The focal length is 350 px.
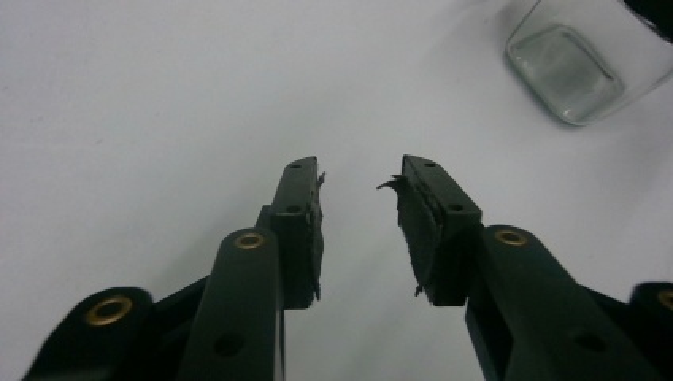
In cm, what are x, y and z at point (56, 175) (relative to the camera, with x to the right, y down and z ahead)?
(-12.8, -0.7, 15.6)

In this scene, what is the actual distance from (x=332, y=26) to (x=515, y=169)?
0.137 meters

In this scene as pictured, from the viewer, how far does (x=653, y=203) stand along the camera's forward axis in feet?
0.651

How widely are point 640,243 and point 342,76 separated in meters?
0.189

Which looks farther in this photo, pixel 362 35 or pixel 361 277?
pixel 362 35

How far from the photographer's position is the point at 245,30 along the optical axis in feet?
0.659

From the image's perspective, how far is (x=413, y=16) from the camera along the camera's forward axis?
224 mm

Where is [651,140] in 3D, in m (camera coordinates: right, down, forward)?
(0.199, -0.032, 0.216)

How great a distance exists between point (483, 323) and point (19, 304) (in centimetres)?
17.0

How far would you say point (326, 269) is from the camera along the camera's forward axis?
159 millimetres

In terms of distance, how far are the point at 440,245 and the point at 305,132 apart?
11.9cm

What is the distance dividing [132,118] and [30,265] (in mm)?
78

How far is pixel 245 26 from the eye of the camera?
20.2 centimetres

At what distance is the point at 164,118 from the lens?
0.174 m

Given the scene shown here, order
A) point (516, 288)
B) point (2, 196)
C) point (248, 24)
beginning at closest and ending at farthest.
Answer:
point (516, 288) → point (2, 196) → point (248, 24)

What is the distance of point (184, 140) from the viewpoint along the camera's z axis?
171 millimetres

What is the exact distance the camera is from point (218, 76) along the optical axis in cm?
18.7

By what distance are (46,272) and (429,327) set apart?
165 millimetres

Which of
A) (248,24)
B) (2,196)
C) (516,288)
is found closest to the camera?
(516,288)

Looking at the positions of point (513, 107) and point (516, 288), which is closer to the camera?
point (516, 288)

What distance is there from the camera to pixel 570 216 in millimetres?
188

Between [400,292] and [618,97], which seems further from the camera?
[618,97]

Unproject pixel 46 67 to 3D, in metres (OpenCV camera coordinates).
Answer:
(-0.148, -0.063, 0.175)
